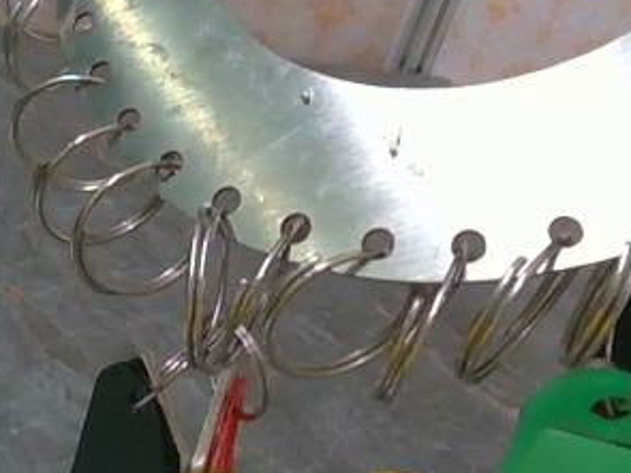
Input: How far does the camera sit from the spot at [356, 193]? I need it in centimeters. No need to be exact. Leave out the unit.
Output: 11
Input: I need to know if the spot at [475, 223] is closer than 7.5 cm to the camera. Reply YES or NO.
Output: NO
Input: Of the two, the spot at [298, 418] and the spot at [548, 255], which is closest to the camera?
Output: spot at [548, 255]
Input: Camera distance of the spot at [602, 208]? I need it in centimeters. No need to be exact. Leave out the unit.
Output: 10
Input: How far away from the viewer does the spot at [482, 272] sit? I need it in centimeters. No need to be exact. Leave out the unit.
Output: 10
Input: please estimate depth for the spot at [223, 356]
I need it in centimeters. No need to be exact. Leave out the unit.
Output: 12
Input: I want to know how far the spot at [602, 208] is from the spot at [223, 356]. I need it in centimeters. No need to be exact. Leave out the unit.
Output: 5
